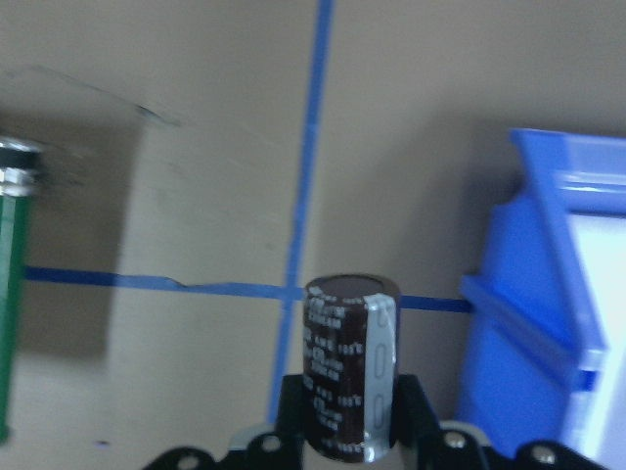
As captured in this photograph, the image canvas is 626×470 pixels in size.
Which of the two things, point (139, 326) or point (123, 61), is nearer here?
point (123, 61)

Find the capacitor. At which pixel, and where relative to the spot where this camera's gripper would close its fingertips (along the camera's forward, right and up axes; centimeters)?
(350, 373), offset (-2.6, -0.1, 1.8)

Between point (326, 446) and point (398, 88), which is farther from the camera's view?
point (398, 88)

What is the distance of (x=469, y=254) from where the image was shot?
0.33 meters

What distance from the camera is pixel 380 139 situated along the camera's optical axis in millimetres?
304

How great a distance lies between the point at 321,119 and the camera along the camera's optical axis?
11.76 inches

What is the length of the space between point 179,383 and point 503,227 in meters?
0.26

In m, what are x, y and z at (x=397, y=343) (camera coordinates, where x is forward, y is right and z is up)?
(0.141, 0.024, -0.035)

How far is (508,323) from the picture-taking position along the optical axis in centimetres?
28.9

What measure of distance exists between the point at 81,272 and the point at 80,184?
0.06 metres

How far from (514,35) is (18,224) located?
12.46 inches

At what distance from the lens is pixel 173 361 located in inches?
12.74

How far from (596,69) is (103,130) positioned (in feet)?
1.08

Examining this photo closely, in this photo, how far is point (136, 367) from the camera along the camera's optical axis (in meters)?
0.32

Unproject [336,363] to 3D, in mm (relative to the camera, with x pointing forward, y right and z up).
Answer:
(135, 5, -39)

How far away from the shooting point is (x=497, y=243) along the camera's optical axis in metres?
0.33

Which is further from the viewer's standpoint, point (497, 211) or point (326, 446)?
point (497, 211)

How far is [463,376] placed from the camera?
347 millimetres
